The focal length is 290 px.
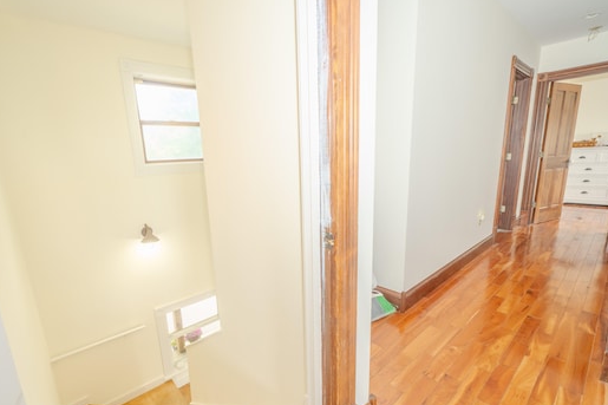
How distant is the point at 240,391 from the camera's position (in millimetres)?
1578

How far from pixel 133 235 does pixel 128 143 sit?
0.99 metres

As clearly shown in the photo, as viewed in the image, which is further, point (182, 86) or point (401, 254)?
point (182, 86)

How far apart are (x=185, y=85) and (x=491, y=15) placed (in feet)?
10.4

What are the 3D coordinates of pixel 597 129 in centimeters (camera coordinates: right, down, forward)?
(542, -132, 612)

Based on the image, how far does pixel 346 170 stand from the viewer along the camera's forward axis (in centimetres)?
92

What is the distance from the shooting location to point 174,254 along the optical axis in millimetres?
3346

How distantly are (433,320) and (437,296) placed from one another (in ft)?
1.26

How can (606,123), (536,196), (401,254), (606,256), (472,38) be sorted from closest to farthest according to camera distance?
(401,254), (472,38), (606,256), (536,196), (606,123)

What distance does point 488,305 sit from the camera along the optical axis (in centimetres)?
232

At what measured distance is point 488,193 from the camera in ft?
11.1

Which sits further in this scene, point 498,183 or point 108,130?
point 498,183

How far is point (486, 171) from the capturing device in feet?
10.7

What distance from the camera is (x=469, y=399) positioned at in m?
1.42

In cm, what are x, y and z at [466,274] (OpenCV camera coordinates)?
(151, 69, 286)

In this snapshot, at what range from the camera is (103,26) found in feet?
8.53

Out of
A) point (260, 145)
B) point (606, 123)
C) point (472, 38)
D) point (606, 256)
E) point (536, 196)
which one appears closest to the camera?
point (260, 145)

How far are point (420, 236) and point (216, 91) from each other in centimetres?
183

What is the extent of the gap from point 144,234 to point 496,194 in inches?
158

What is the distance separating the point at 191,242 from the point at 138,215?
0.74 metres

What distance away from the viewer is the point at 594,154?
5899mm

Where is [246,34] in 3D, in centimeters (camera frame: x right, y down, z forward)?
(-22, -62, 110)

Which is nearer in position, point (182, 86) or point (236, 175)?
point (236, 175)
